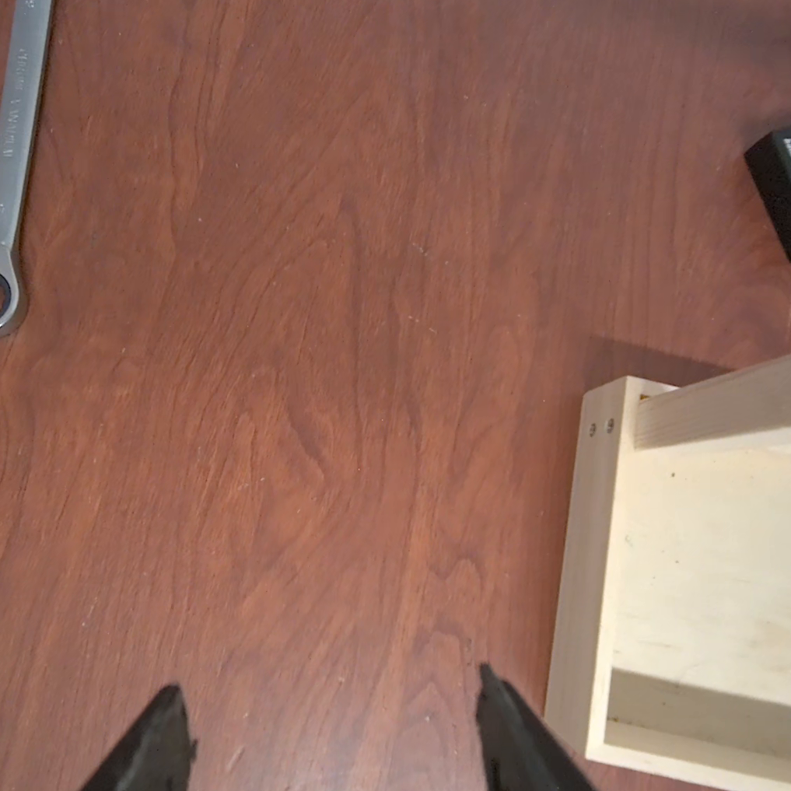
State whether the steel wrench @ column 8, row 132 appears left or right of the gripper.

left

How far is the steel wrench @ column 8, row 132 in front of your fingers, counting only the gripper's forward direction? Use cm.

23.9cm

I want to point straight at the steel wrench @ column 8, row 132. In my camera view, up or down?

up

